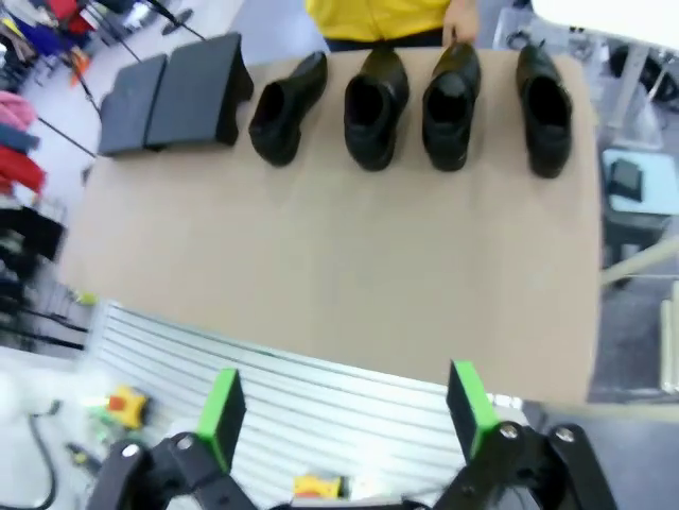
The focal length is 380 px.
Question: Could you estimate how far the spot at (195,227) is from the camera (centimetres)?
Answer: Around 70.9cm

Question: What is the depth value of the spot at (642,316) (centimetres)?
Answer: Around 112.9cm

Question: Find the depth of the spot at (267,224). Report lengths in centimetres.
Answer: Around 65.5cm

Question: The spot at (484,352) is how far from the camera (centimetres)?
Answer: Around 48.4cm

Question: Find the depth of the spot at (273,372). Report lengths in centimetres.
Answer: Around 71.8cm

